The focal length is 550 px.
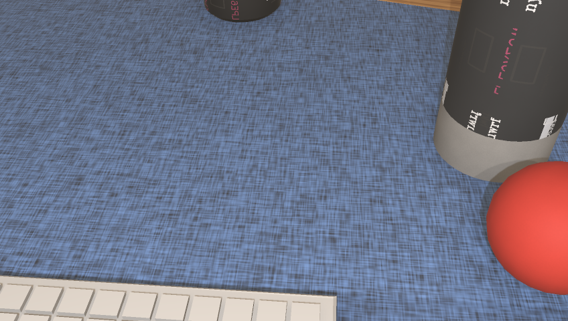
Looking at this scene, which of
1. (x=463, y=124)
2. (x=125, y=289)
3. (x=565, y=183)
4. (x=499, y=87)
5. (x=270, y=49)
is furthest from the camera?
(x=270, y=49)

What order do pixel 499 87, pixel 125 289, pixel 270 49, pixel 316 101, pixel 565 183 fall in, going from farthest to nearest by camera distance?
1. pixel 270 49
2. pixel 316 101
3. pixel 499 87
4. pixel 125 289
5. pixel 565 183

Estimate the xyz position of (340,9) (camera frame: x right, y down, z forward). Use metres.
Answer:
(0.063, -0.169, 0.615)

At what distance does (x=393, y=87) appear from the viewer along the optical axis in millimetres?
501

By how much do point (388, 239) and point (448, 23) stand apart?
31.3cm

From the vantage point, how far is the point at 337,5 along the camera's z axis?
0.62 metres

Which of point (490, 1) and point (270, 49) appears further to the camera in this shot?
point (270, 49)

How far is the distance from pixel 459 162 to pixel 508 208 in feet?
0.34

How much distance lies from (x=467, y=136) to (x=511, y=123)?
1.33 inches

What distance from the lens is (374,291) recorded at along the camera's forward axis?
0.34 m

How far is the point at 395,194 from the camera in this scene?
15.76 inches

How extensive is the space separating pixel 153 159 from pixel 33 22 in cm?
28.5

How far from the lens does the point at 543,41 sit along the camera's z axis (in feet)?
1.08

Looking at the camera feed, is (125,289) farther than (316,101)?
No

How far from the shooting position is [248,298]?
321 mm

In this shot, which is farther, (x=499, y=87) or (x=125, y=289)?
(x=499, y=87)

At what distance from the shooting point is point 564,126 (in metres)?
0.46

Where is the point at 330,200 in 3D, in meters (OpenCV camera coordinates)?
(0.034, 0.029, 0.397)

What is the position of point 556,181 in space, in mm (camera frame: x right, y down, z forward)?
(152, 12, 306)

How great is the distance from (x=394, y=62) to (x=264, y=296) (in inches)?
11.70

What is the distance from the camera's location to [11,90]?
507 mm

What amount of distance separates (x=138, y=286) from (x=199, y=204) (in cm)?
8.5

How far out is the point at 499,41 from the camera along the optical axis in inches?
13.39
